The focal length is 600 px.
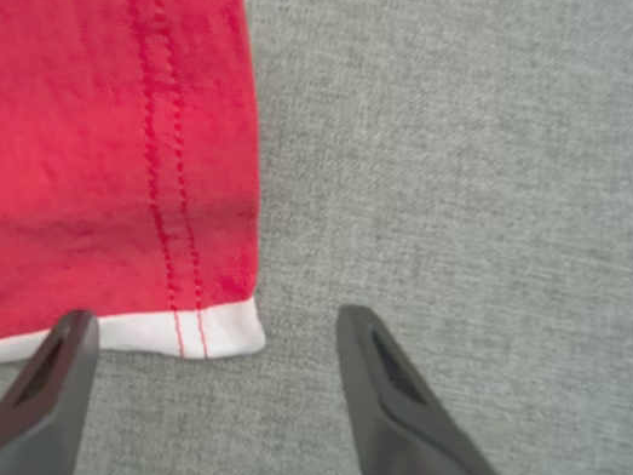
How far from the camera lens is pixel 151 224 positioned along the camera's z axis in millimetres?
101

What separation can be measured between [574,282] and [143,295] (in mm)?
86

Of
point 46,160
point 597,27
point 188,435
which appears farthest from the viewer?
point 597,27

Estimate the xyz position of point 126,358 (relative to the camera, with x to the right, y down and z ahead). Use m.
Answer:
(-0.037, 0.024, 0.112)

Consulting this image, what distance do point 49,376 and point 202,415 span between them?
0.128 ft

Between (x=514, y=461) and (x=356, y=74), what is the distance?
8.4cm

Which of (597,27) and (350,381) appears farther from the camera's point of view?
(597,27)

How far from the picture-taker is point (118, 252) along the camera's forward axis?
104mm

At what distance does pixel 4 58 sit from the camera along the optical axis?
0.305ft

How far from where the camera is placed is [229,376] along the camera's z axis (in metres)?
0.116

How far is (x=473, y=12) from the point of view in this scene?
0.141 m

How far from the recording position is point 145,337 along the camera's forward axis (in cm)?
11.1

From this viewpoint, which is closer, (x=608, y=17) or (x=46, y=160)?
(x=46, y=160)

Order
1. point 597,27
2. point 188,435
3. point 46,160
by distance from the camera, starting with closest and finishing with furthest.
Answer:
point 46,160, point 188,435, point 597,27

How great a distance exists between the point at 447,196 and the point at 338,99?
30 mm

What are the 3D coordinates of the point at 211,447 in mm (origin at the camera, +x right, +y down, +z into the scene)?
(-20, 42, 115)

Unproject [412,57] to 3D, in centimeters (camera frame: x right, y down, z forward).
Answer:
(1.9, -3.8, 13.5)

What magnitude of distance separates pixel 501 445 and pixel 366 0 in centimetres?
9.6

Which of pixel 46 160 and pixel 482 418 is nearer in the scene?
pixel 46 160

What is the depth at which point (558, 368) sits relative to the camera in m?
0.129

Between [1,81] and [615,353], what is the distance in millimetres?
127

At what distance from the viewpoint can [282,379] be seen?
0.118 metres

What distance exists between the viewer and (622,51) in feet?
0.479
